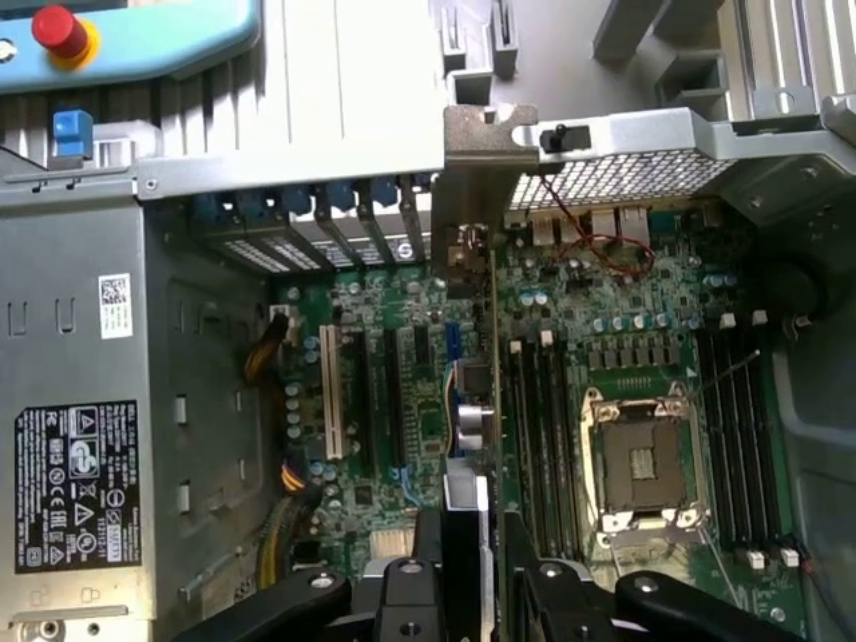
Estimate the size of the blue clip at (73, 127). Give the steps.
Real size ≈ 1.9 cm
Endpoints: (73, 110), (73, 155)
Apparent size = 155 − 110 = 45 px
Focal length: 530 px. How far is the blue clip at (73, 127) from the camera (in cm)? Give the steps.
Distance = focal length × real size / apparent size = 530 × 1.9 / 45 = 22.4 cm
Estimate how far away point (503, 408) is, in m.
0.35
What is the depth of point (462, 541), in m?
0.11
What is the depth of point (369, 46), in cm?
39.4
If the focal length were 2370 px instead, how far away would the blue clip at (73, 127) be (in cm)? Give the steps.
Distance = focal length × real size / apparent size = 2370 × 1.9 / 45 = 100.1 cm
